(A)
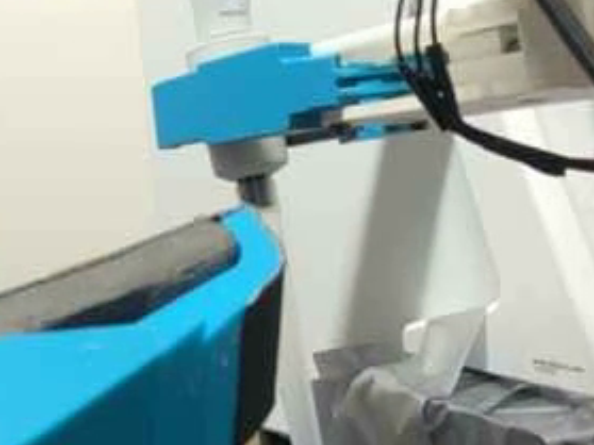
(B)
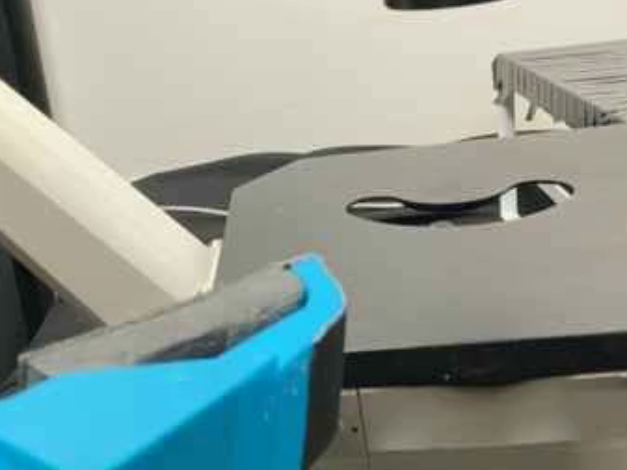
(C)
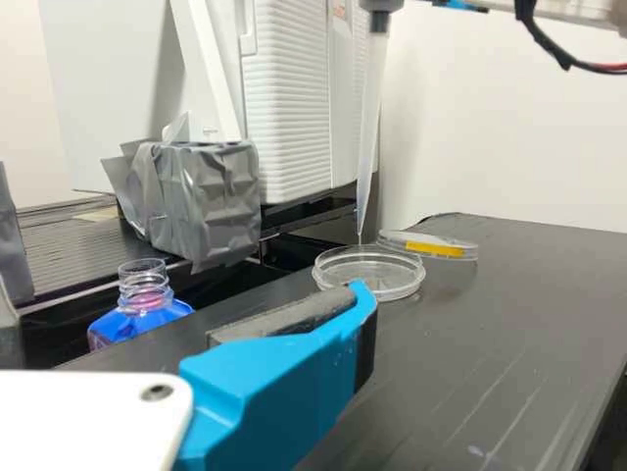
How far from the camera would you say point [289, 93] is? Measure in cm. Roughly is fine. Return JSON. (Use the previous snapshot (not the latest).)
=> {"answer_cm": 100}
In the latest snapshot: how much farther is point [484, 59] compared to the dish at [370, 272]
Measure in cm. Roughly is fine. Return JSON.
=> {"answer_cm": 25}
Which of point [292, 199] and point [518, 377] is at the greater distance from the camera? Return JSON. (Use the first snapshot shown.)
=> {"answer": "point [292, 199]"}
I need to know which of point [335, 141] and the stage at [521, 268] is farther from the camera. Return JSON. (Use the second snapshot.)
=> {"answer": "point [335, 141]"}
